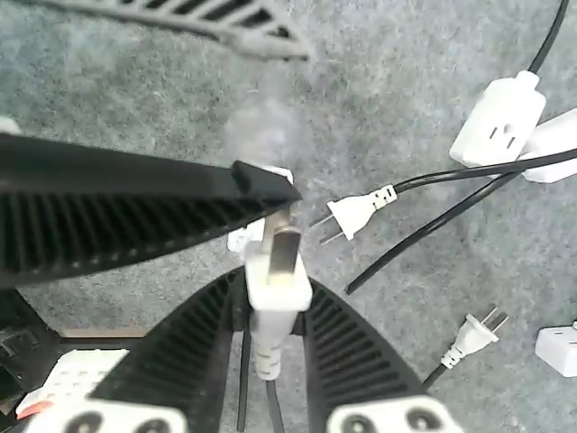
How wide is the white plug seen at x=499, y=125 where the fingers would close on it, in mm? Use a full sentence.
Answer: Edge to edge, the white plug seen at x=499, y=125 spans 34 mm.
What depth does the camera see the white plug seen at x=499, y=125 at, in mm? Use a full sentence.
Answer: The white plug seen at x=499, y=125 appears at a camera distance of 224 mm.
